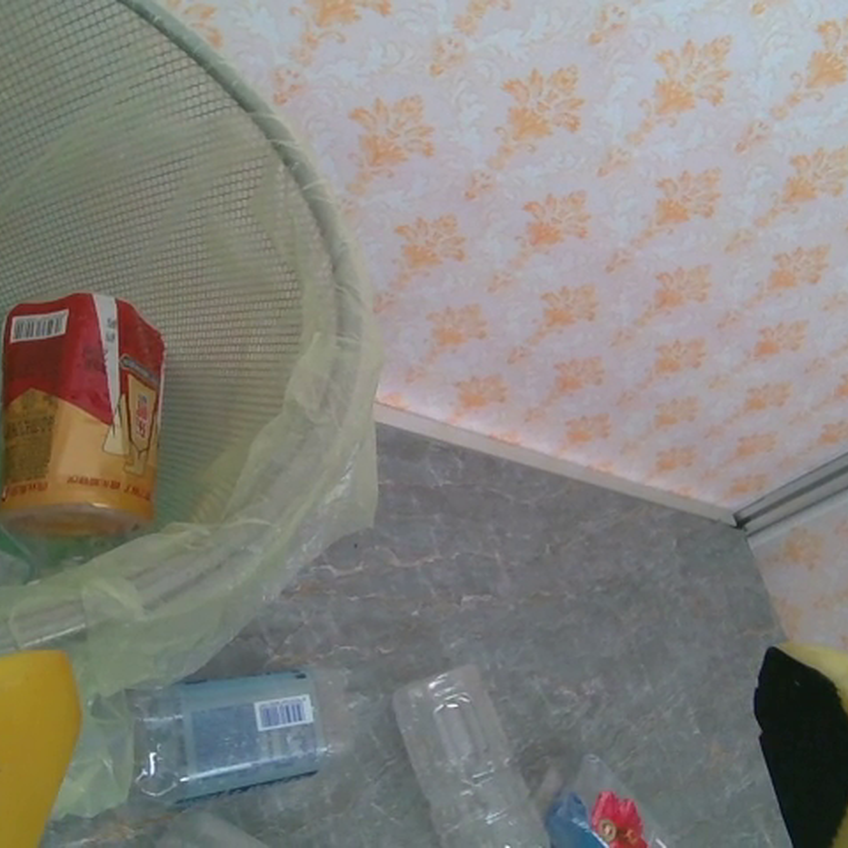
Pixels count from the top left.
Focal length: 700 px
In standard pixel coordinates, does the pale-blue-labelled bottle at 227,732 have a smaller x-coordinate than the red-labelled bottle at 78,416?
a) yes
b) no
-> b) no
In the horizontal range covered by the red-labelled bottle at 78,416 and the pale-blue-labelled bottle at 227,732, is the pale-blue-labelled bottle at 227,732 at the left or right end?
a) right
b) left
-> a) right
